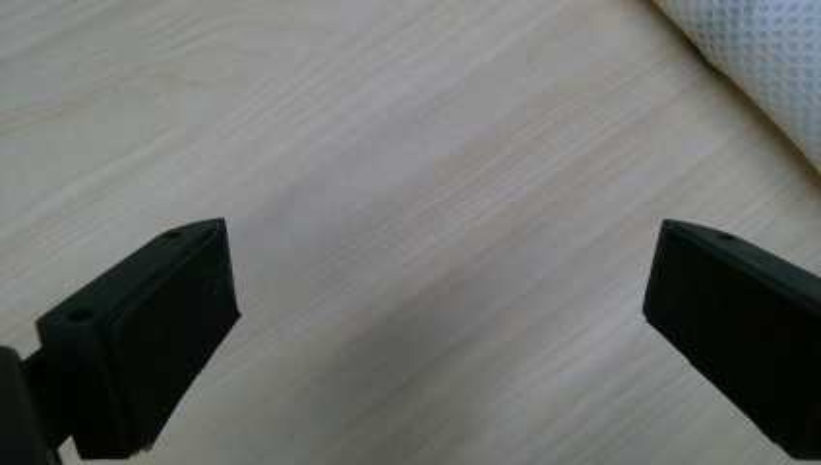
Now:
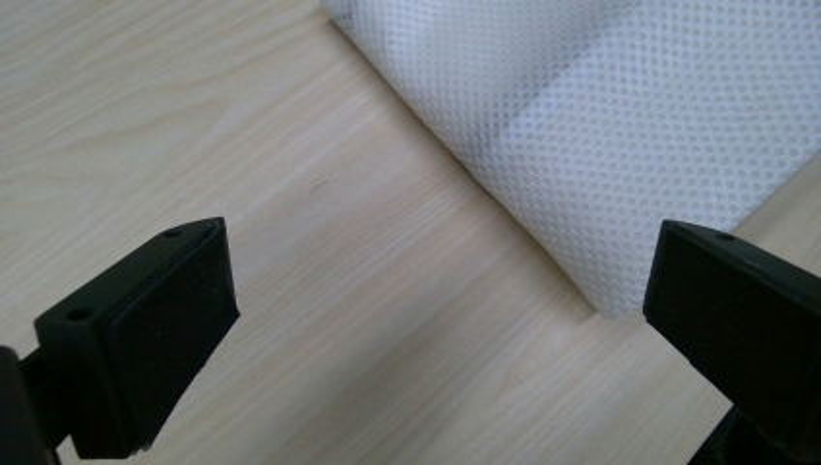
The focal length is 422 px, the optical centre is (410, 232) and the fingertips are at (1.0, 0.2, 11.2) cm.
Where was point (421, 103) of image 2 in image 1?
out of view
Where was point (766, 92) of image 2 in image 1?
out of view
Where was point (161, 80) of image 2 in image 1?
out of view
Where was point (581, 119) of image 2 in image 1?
out of view
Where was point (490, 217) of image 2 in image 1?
[719, 99]
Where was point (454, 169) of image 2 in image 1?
[681, 46]
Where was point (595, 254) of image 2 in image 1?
out of view
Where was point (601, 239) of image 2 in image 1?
out of view
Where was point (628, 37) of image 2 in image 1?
out of view
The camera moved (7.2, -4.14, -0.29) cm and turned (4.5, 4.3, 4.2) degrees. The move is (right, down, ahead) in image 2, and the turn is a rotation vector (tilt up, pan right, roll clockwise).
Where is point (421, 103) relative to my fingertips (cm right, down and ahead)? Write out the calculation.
Match in image 1: out of view, so can't triangulate
Estimated depth ≈ 18.8 cm
Right of the camera = (x − centre x) × depth / focal length = (421 − 410) × 18.8 / 422 = 0.5 cm
Down from the camera = (y − centre y) × depth / focal length = (103 − 232) × 18.8 / 422 = -5.7 cm
From the fingertips = (right, down, depth) − fingertips = (0.5, -5.7, 18.8) − (1.0, 0.2, 11.2) = (-0.5, -5.9, 7.6) cm
If I closed now, would that point be between the fingertips? no
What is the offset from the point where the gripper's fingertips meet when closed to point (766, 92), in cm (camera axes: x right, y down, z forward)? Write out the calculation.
Match in image 1: out of view, so can't triangulate
Estimated depth ≈ 17.0 cm
Right of the camera ≈ 14.5 cm
Down from the camera ≈ -5.7 cm
From the fingertips = (right, down, depth) − fingertips = (14.5, -5.7, 17.0) − (1.0, 0.2, 11.2) = (13.5, -5.9, 5.8) cm
If I closed now, would that point be between the fingertips? no
